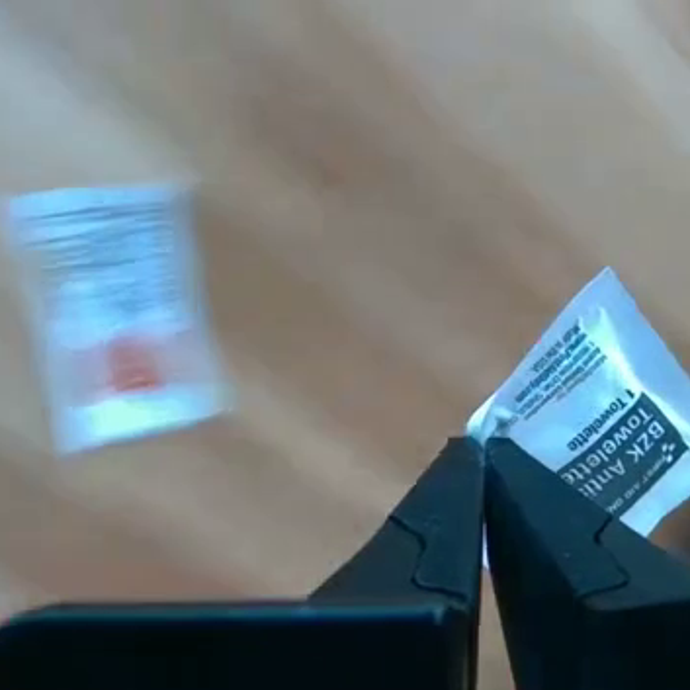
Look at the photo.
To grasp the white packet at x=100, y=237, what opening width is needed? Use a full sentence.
The real width of the white packet at x=100, y=237 is roughly 4.2 cm.

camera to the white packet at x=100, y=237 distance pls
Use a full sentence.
From the lens, the white packet at x=100, y=237 is about 15.0 cm away.

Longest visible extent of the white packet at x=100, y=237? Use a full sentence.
The maximum extent of the white packet at x=100, y=237 is roughly 6.4 cm.

